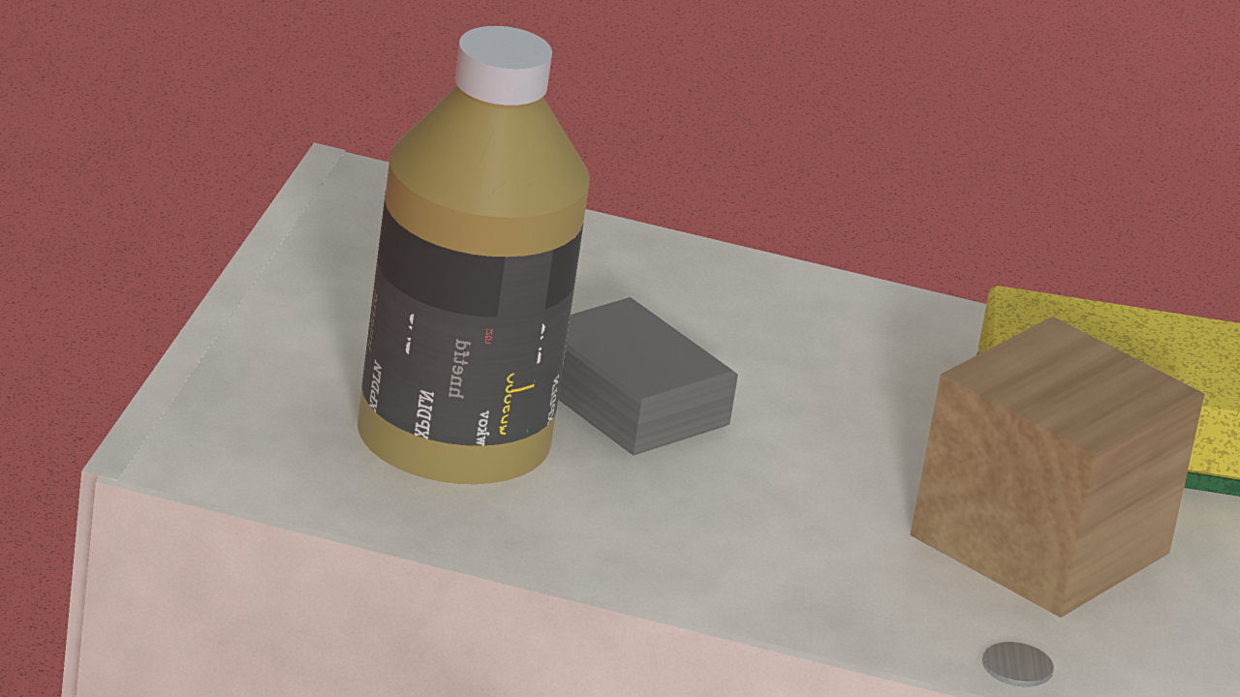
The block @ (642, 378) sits 1.65 m from the camera.
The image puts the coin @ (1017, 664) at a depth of 1.57 m.
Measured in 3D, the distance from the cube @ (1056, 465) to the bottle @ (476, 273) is 0.20 m.
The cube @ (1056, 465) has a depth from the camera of 1.58 m.
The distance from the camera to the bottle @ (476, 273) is 1.58 m.
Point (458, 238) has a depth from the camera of 1.58 m.
